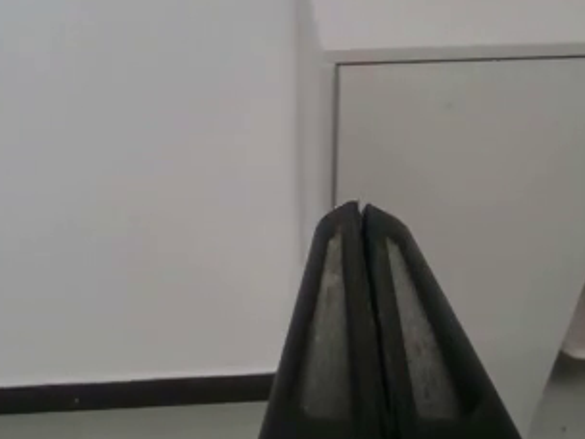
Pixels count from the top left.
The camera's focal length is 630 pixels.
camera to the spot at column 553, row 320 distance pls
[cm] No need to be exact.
69 centimetres.

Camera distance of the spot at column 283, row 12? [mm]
784 millimetres.

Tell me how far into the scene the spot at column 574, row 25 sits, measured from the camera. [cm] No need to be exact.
51 centimetres.

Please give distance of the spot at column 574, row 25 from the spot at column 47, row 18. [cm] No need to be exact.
59 centimetres.

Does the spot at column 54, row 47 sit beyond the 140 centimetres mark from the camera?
No.

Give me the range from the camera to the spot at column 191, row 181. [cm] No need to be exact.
92 centimetres.

